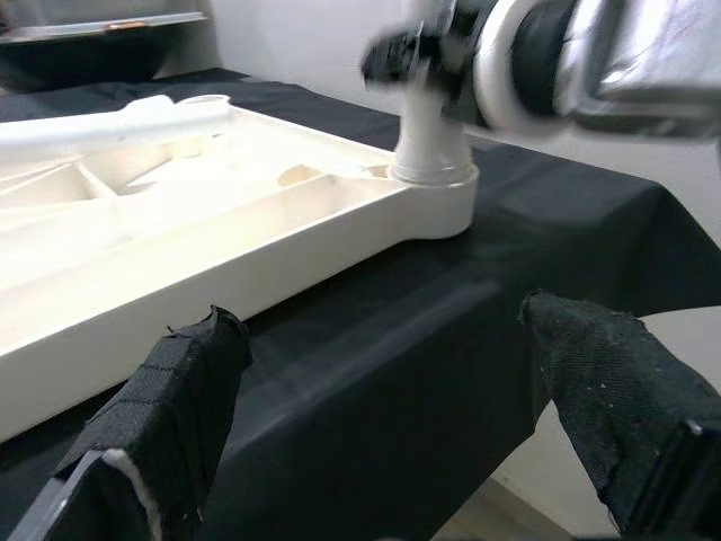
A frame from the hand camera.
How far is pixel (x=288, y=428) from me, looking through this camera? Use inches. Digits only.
7.2
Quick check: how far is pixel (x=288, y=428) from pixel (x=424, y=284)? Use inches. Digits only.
4.4
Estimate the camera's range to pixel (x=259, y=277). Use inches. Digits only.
8.9
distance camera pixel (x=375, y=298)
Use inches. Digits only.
9.7
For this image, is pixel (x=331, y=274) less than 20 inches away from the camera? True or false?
True
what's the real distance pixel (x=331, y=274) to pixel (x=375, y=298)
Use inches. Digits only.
1.2
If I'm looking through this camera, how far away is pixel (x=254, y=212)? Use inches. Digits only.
10.7
